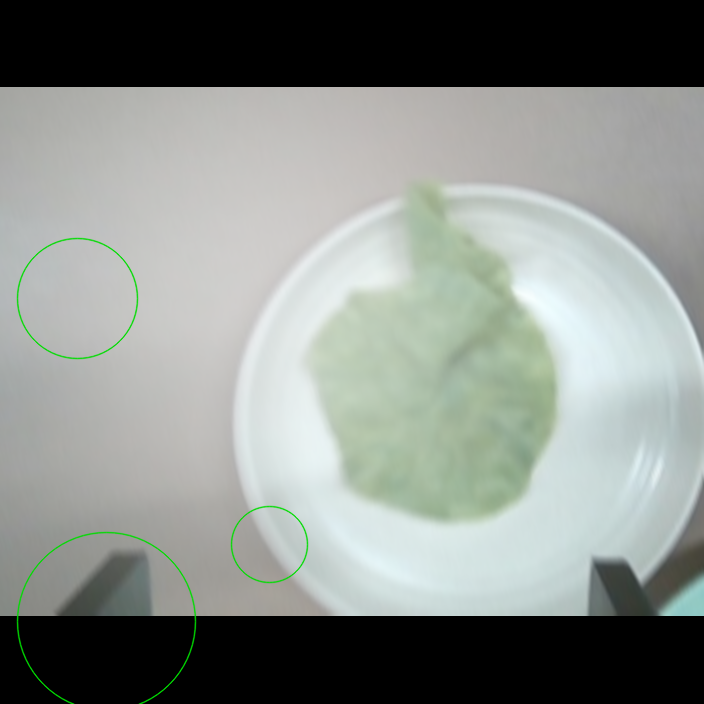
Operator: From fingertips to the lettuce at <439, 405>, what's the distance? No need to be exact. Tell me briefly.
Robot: About 16 centimetres straight-line.
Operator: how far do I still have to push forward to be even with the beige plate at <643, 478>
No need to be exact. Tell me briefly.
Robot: 16 centimetres along the approach axis.
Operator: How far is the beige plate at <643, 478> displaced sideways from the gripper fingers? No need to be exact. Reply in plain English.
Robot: 11 centimetres to the right to line up with the beige plate at <643, 478>.
